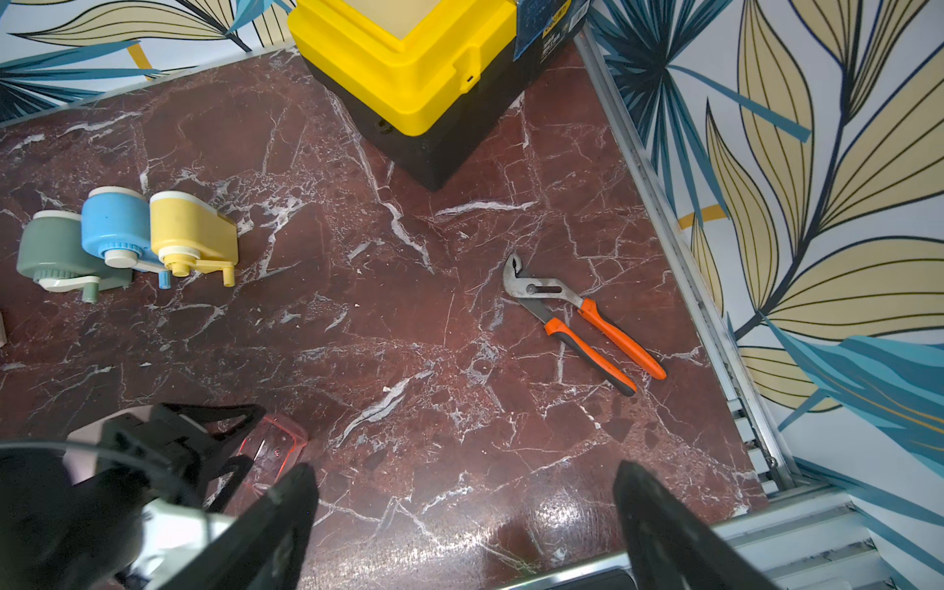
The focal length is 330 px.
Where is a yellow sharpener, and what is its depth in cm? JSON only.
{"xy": [191, 234], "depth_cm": 36.2}
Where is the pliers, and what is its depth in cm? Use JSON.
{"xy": [529, 289], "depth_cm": 38.1}
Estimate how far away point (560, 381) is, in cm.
36.8
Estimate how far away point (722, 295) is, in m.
0.409
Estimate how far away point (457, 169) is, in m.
0.441
